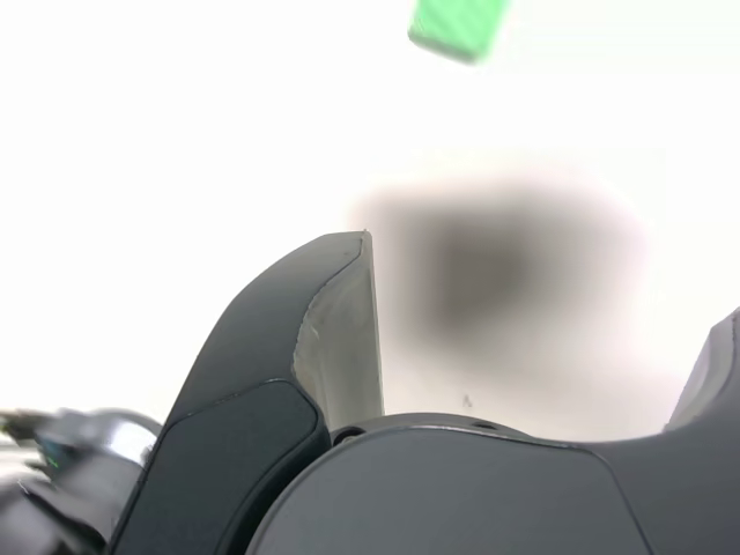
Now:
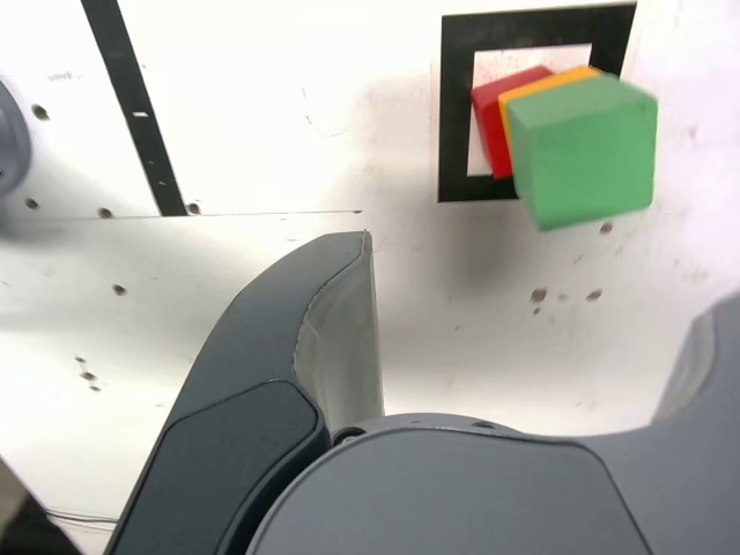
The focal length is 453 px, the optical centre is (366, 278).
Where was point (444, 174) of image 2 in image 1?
out of view
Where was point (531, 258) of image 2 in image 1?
out of view
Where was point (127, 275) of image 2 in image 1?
out of view
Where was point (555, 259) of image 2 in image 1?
out of view
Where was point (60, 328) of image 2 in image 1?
out of view
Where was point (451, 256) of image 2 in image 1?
out of view
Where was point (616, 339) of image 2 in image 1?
out of view
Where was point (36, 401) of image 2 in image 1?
out of view
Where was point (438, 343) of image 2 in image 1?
out of view
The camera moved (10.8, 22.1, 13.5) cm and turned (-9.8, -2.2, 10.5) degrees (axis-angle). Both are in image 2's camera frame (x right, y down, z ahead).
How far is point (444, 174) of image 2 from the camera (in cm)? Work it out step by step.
In image 1: out of view, so can't triangulate
Depth by eye ≈ 28.1 cm
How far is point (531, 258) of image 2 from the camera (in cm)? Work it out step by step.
In image 1: out of view, so can't triangulate
Depth by eye ≈ 31.2 cm
